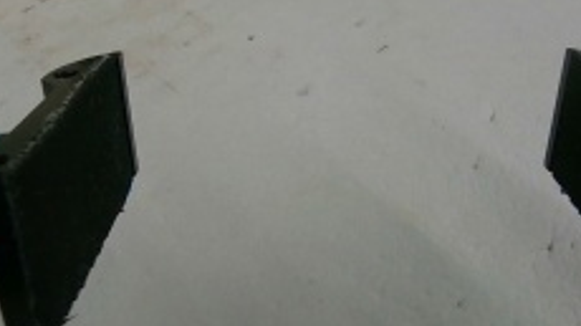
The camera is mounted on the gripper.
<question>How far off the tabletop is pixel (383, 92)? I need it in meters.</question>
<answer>Its height is 0.000 m.</answer>
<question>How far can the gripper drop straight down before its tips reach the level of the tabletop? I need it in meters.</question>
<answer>The drop is 0.031 m.</answer>
